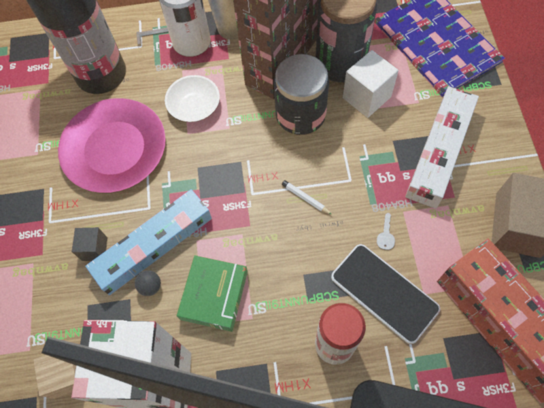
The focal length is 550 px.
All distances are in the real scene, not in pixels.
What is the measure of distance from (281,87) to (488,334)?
43.7 centimetres

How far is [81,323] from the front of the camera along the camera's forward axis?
0.771 metres

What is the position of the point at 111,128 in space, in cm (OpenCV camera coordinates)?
(-25.9, -12.1, 89.1)

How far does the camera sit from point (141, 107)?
0.891 meters

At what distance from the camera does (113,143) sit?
0.880 m

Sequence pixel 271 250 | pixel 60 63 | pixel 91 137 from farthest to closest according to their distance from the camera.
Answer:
pixel 60 63
pixel 91 137
pixel 271 250

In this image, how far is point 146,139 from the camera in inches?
34.55

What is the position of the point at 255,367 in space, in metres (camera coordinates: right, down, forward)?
(-0.022, 0.218, 0.739)

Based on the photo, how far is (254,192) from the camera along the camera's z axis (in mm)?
841

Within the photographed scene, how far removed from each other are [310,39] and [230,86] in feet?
0.504

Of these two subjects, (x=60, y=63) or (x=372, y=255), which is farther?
(x=60, y=63)

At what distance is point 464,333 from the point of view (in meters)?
0.746

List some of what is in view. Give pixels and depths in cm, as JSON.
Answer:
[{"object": "block", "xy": [54, 377], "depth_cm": 69.8}, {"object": "box", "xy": [149, 242], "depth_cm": 77.8}, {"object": "hex key", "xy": [148, 33], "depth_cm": 96.4}]

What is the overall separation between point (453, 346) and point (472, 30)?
1.734 ft

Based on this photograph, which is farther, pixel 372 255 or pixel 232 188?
pixel 232 188

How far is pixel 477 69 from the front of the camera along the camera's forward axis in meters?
0.902

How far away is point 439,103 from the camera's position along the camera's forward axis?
35.10 inches

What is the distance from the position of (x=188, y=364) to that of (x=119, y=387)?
7.95 inches
